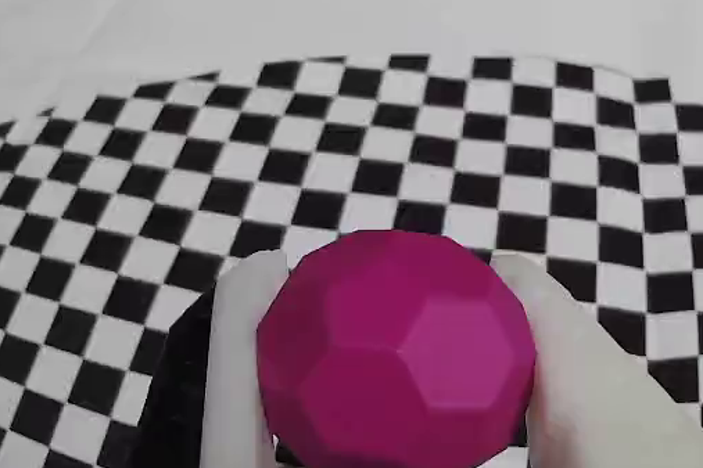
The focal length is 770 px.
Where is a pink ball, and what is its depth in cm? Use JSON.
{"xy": [398, 349], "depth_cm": 8.3}
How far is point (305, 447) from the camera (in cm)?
8.5
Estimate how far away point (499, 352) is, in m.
0.09
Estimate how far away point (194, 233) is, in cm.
29.5
